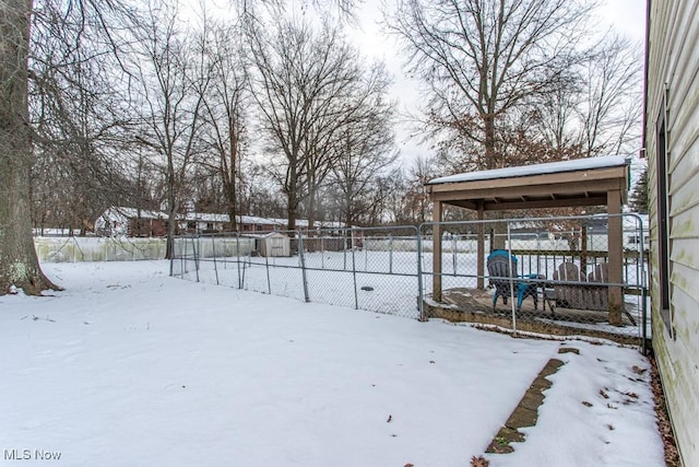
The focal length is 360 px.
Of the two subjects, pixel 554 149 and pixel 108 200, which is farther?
pixel 554 149

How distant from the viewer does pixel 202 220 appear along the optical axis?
1210 inches

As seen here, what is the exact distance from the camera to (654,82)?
336cm

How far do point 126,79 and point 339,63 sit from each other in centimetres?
1510

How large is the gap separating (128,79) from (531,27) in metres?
12.7

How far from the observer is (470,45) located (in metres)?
13.3

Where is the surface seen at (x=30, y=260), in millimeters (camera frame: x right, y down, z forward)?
(-6523, 557, 7434)

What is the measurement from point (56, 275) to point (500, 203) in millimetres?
13184

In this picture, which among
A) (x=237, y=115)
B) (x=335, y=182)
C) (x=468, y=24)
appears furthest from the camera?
(x=335, y=182)

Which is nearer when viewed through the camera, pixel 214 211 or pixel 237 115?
pixel 237 115

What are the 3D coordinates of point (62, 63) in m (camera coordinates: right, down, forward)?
(-4.07, -2.40, 5.17)

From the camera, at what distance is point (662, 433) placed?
2.29 m

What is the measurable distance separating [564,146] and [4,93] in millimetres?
13757

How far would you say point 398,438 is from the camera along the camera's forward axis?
90.4 inches

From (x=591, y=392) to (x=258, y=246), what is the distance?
61.4 ft

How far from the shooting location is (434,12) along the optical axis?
13289mm

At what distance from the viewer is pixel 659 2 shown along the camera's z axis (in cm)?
276

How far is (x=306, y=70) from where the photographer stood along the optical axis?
19578 millimetres

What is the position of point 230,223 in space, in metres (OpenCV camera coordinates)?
(-6.92, -0.57, 21.27)

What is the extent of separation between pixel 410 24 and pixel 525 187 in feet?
35.3

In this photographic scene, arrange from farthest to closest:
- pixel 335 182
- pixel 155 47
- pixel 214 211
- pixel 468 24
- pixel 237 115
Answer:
pixel 214 211, pixel 335 182, pixel 237 115, pixel 468 24, pixel 155 47

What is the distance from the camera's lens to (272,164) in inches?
868
